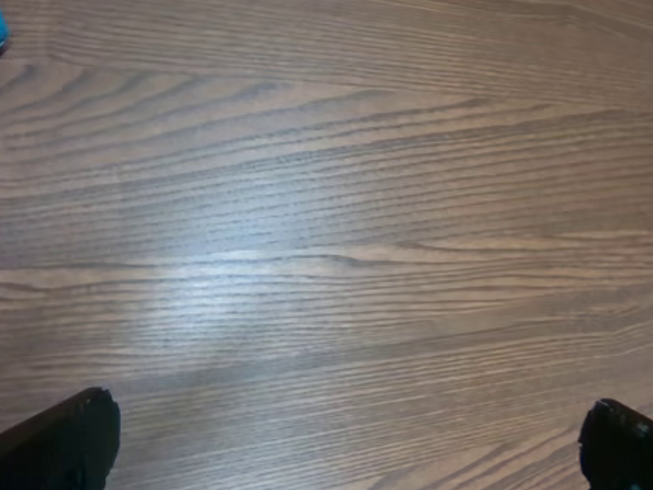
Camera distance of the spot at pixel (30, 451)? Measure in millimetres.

Looks like 73 millimetres.

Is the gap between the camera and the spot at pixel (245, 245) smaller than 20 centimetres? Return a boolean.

false

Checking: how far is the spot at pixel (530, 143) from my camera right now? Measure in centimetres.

About 42.3 centimetres from the camera.

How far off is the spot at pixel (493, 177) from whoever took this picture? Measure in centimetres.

The camera is 40.6 centimetres from the spot at pixel (493, 177).

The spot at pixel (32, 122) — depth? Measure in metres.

Its depth is about 0.295 metres.

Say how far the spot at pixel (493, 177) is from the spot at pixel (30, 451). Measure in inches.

~15.4 inches

